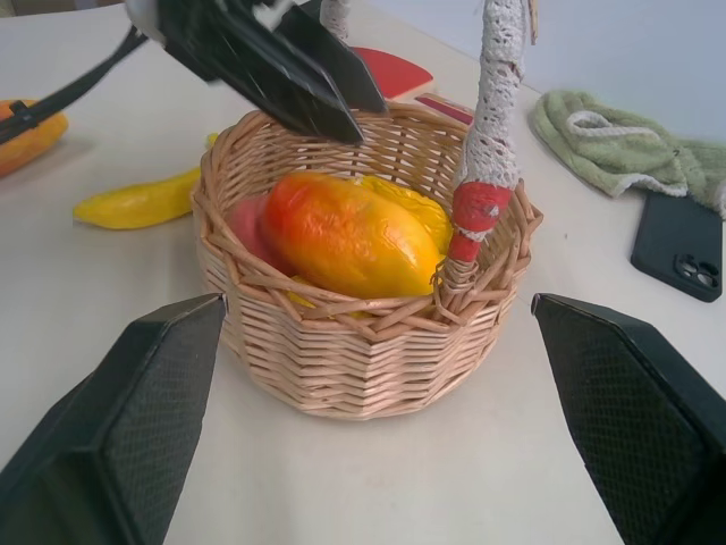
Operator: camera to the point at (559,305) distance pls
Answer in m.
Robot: 0.093 meters
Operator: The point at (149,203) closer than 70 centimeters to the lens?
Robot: Yes
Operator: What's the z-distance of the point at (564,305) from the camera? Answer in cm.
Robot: 9.1 centimeters
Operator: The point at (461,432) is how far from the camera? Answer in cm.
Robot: 25.9 centimeters
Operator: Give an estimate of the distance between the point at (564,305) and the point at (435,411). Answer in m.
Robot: 0.191 meters
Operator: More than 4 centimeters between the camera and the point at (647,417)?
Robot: Yes
